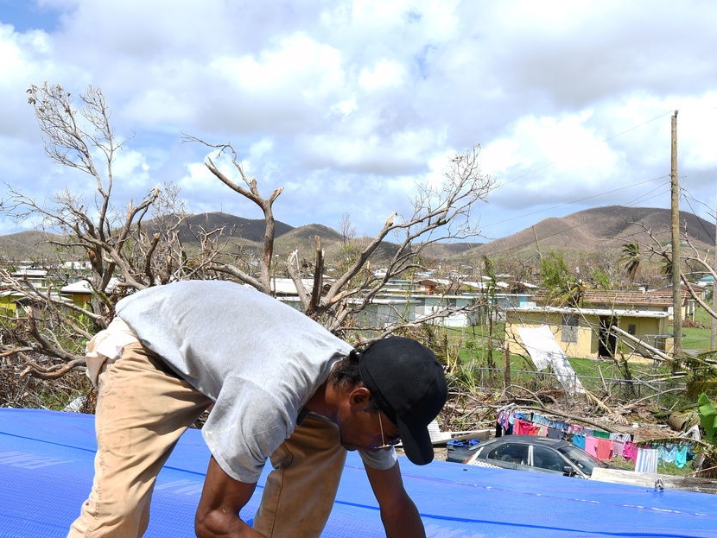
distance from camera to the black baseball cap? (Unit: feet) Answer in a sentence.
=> The black baseball cap sits about 5.3 ft away.
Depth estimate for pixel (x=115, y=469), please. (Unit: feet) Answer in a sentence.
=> It's 5.5 ft away.
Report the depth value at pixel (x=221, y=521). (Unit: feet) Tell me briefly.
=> Looks like 5.3 ft.
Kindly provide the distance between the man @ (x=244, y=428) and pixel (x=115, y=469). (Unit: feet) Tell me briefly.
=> Looks like 1.0 ft.
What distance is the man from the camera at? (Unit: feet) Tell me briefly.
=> Somewhere near 5.1 ft.
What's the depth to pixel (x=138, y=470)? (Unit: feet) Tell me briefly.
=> About 5.6 ft.
